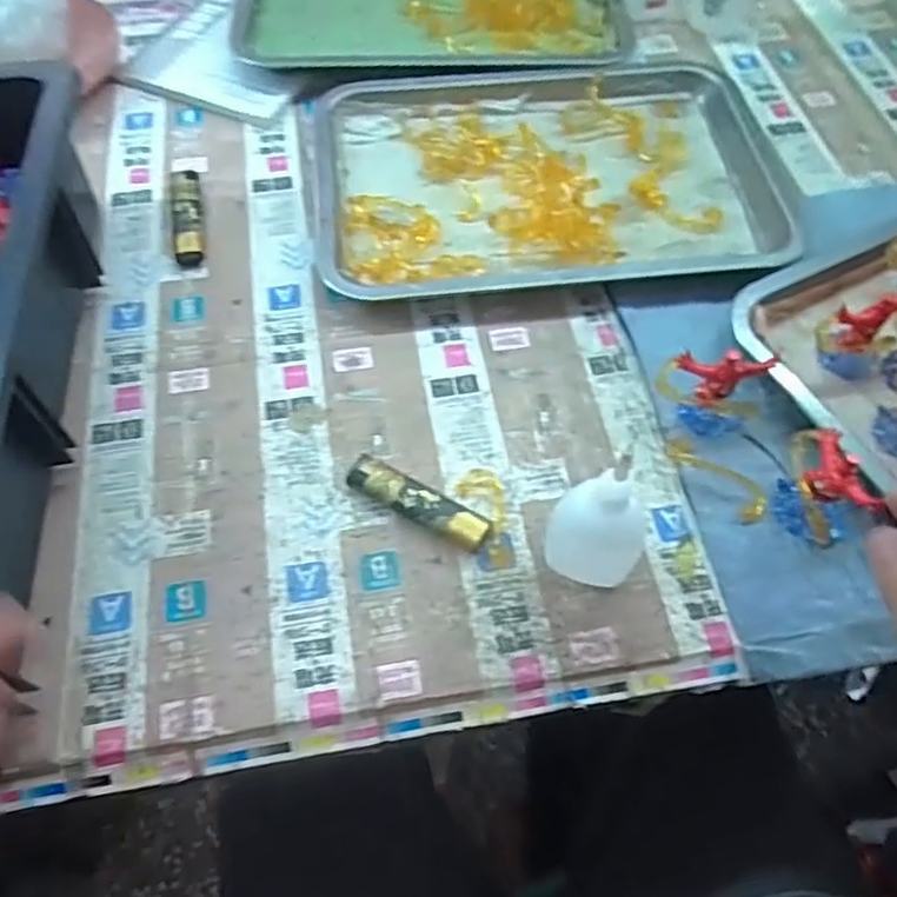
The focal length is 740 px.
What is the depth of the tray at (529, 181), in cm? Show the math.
Endpoints: (312, 200), (766, 166)
True span ≈ 31.9 cm
Span in pixels = √((766 − 312)² + (200 − 166)²) = 455 px
Depth = focal length × true span / span in pixels = 740 × 31.9 / 455 = 51.9 cm
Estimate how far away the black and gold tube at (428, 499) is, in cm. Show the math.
Endpoints: (351, 467), (487, 540)
True span ≈ 8.1 cm
Span in pixels = √((487 − 351)² + (540 − 467)²) = 154 px
Depth = focal length × true span / span in pixels = 740 × 8.1 / 154 = 38.9 cm
